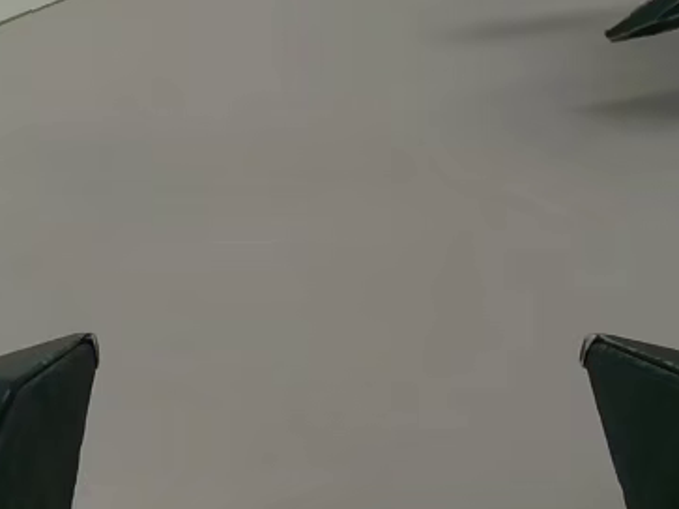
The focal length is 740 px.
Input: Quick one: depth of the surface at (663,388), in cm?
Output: 8.8 centimetres
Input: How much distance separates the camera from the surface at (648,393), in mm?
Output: 91 millimetres
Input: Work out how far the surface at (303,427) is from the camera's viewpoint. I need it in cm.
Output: 17.8 centimetres
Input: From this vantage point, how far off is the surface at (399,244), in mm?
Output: 229 millimetres
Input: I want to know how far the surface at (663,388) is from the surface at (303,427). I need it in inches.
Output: 4.1 inches
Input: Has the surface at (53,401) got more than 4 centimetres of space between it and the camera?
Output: yes
